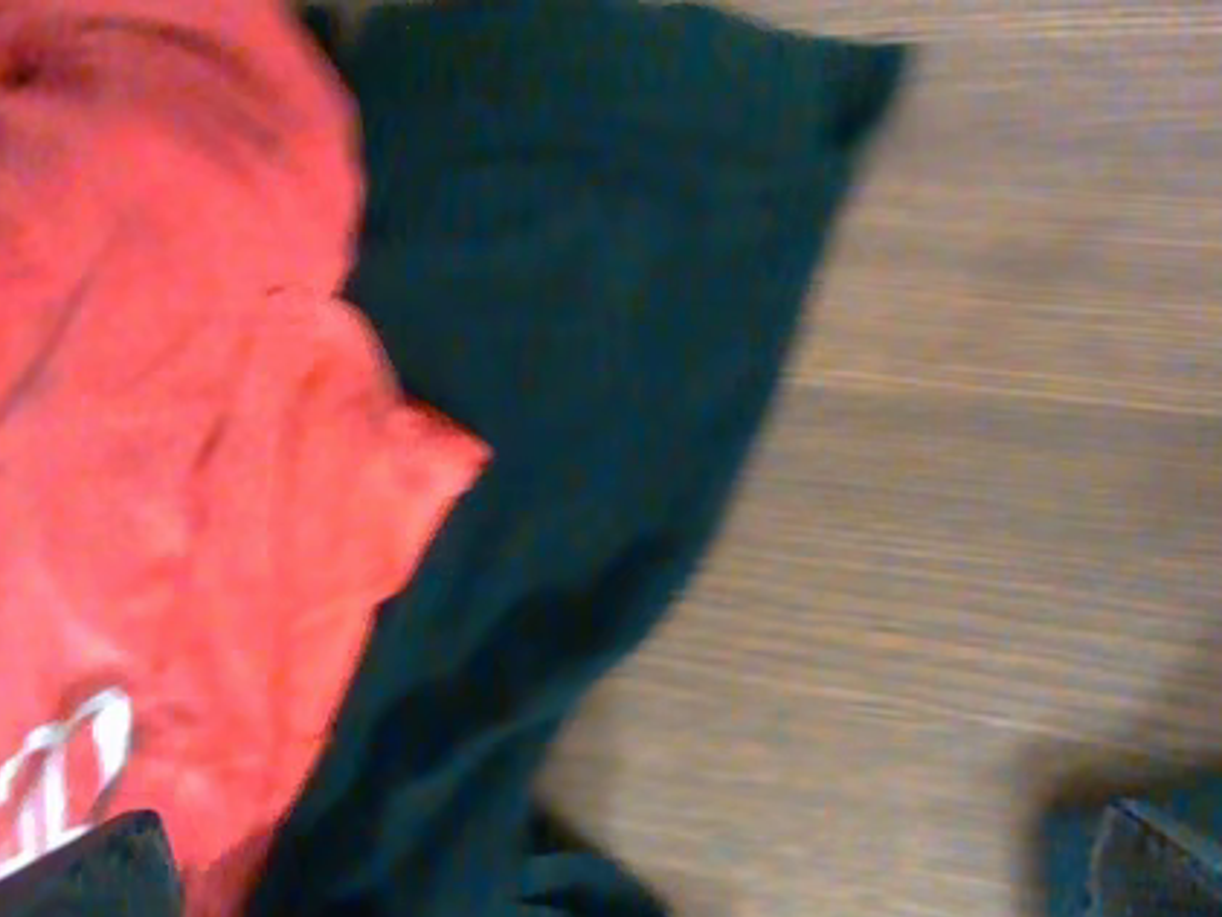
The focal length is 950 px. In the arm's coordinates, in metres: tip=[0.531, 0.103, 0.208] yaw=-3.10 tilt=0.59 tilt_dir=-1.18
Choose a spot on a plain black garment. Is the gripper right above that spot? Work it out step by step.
Plain black garment: pixel (616, 140)
Going straight down, the gripper lands at: (783, 694)
Error right in the picture ~ -0.052 m
Error up in the picture ~ 0.178 m
Picture right, in the arm's axes = (cos(yaw), sin(yaw)) = (cos(-3.10), sin(-3.10)) = (-0.999, -0.042)
Picture up, in the arm's axes = (-sin(yaw), cos(yaw)) = (0.042, -0.999)
Move = error right * picture right + error up * picture up = -0.052 * (-0.999, -0.042) + 0.178 * (0.042, -0.999) = (0.059, -0.176) m
New position = tip + move = (0.531, 0.103) + (0.059, -0.176) = (0.590, -0.073) m
Length of the move = sqrt(0.059**2 + (-0.176)**2) = 0.186 m
Lined up (within 0.02 m)? 0.186 >= 0.02, so no
